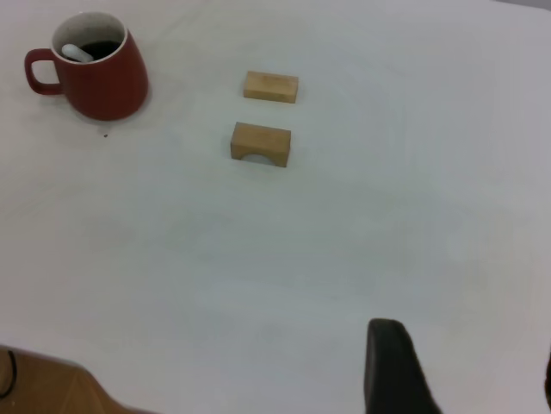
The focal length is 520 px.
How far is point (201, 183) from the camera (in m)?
0.552
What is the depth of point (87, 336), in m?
0.471
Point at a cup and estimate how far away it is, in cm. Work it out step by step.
Position in the image: (100, 78)
Edges: (65, 96), (132, 38)
Apparent size = √((132 − 65)² + (96 − 38)²) = 89 px
Real size ≈ 9.9 cm
Depth = focal length × real size ÷ apparent size = 520 × 9.9 ÷ 89 = 57.8 cm
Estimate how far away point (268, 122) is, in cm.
59.4
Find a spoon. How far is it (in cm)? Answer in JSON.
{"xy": [77, 53], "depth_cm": 55.3}
